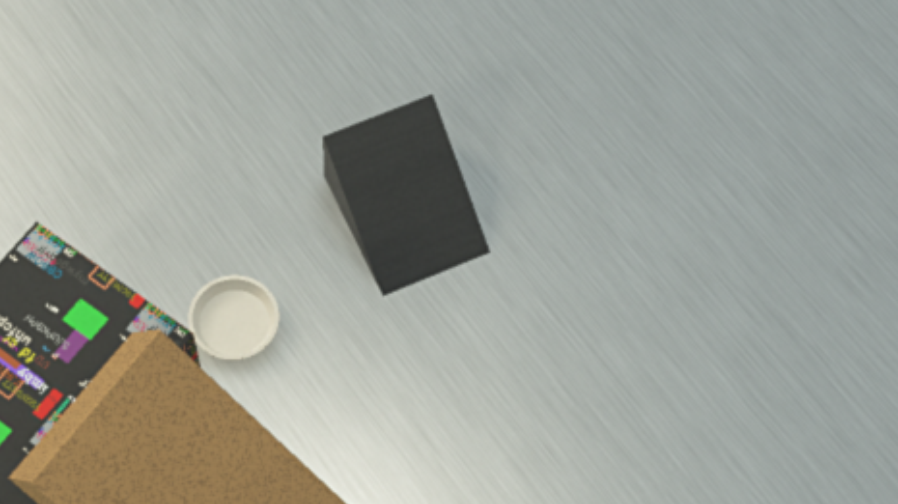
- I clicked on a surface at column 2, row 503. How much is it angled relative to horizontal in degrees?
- about 0°
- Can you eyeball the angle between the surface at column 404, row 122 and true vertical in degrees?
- about 60°
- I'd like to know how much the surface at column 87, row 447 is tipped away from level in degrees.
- about 31°
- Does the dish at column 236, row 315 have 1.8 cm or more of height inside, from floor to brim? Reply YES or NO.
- NO
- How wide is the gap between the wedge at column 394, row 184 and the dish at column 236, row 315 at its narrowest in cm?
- about 5.8 cm
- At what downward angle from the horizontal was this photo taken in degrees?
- about 65°
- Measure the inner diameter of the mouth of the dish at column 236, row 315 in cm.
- about 4.6 cm
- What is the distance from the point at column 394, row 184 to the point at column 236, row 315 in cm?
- about 11.6 cm
